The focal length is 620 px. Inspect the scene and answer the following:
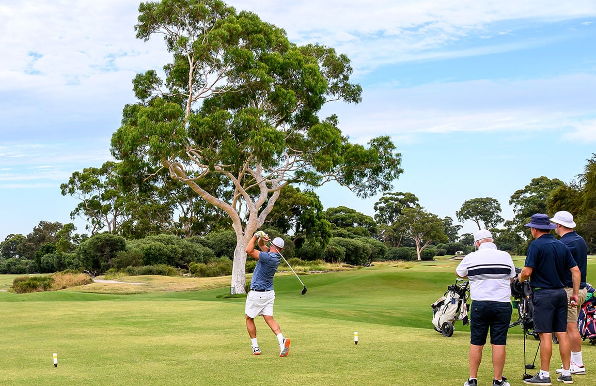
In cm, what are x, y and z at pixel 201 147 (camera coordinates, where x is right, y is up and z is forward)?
(-545, 259, 3519)

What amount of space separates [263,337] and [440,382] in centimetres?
599

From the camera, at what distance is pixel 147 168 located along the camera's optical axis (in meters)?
37.2

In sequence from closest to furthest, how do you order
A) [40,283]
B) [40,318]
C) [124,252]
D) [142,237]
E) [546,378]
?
[546,378] → [40,318] → [40,283] → [124,252] → [142,237]

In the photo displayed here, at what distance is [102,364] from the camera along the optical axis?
1073 cm

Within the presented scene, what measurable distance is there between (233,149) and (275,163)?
153 inches

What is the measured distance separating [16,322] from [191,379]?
1147cm

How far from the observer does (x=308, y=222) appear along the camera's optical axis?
58.8m

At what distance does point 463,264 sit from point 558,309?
1.51 meters

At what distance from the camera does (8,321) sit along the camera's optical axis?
61.5 feet

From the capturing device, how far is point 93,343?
1346 centimetres

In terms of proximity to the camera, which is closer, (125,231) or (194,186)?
(194,186)

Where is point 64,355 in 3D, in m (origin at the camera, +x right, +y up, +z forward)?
(-4.45, -3.09, 11.91)

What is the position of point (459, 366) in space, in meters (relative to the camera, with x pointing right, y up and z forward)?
(2.60, -2.78, 10.00)

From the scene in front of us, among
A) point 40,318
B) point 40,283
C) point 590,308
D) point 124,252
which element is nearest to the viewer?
point 590,308

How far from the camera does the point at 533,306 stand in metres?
8.74

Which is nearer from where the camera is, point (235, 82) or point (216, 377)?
point (216, 377)

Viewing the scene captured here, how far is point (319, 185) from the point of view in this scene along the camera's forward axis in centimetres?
3697

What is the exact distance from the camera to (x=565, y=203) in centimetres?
2748

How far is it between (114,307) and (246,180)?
829 inches

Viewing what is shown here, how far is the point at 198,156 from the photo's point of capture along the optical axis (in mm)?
35503

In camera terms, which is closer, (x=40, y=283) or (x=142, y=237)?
(x=40, y=283)

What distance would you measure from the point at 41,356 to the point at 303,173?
25.3 m
